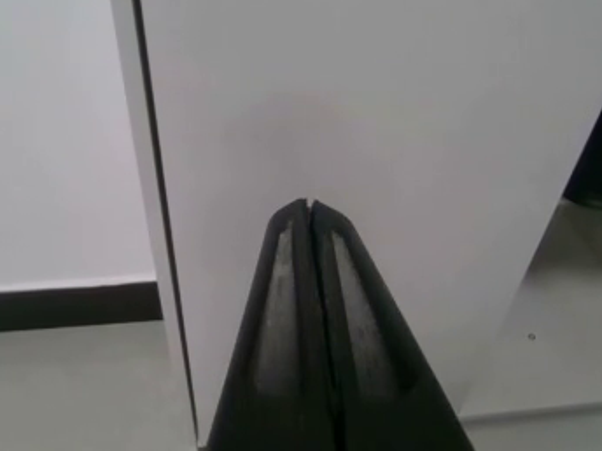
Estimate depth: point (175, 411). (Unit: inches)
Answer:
25.9
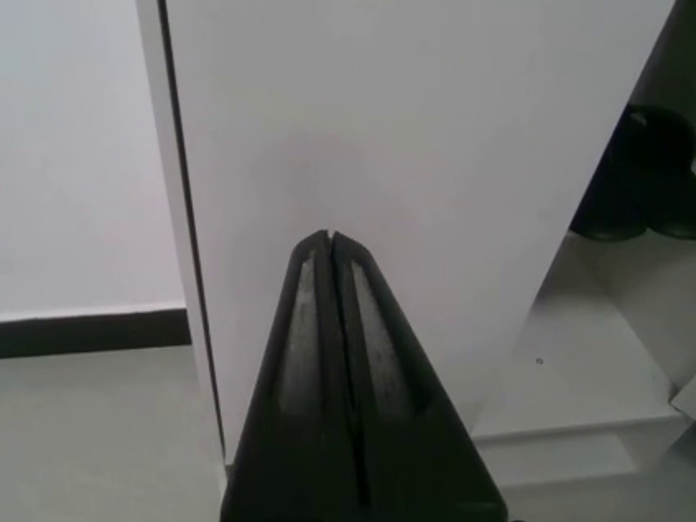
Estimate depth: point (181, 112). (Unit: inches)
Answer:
9.5
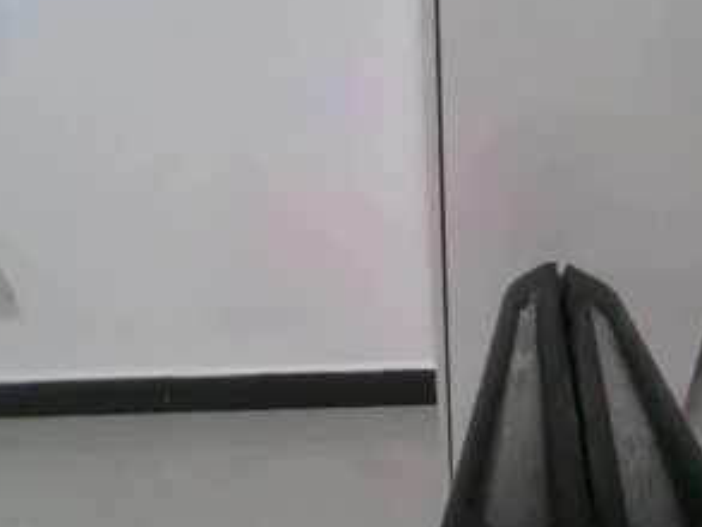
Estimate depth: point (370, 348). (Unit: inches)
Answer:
42.9
